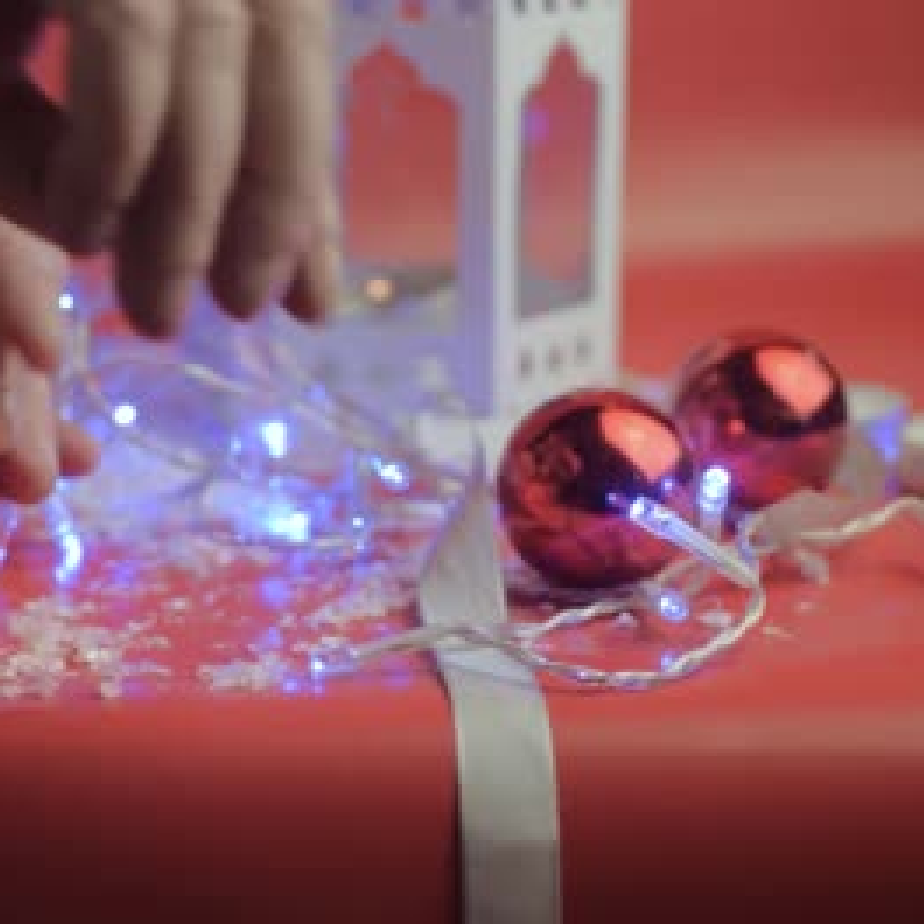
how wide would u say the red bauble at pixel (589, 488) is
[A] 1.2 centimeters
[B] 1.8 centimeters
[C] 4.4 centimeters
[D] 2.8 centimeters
C
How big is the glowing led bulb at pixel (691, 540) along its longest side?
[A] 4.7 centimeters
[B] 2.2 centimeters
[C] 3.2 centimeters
C
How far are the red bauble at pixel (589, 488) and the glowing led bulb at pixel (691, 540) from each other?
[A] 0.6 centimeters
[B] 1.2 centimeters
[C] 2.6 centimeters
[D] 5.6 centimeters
C
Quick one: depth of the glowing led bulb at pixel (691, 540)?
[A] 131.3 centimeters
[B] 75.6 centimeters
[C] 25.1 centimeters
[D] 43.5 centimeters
B
